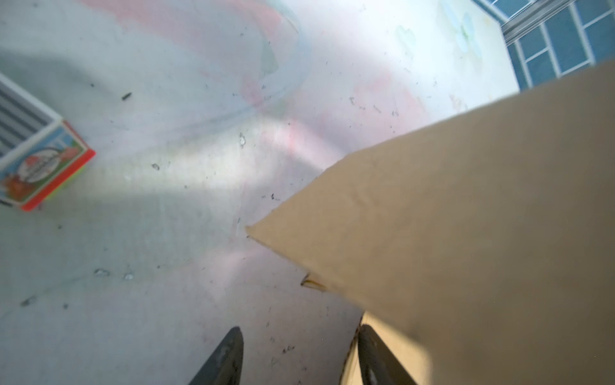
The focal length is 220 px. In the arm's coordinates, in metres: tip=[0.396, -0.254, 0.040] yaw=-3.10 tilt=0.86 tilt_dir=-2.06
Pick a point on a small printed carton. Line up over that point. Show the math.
Small printed carton: pixel (44, 159)
Where the gripper would land: (270, 322)
Error right in the image ~ -0.088 m
Error up in the image ~ 0.058 m
Image right, in the arm's axes = (cos(yaw), sin(yaw)) = (cos(-3.10), sin(-3.10)) = (-0.999, -0.042)
Image up, in the arm's axes = (-sin(yaw), cos(yaw)) = (0.042, -0.999)
Move = error right * image right + error up * image up = -0.088 * (-0.999, -0.042) + 0.058 * (0.042, -0.999) = (0.090, -0.054) m
Target = tip + move = (0.396, -0.254) + (0.090, -0.054) = (0.486, -0.308) m
Length of the move = sqrt(0.090**2 + (-0.054)**2) = 0.105 m
Lined up already (within 0.02 m)? 0.105 >= 0.02, so no
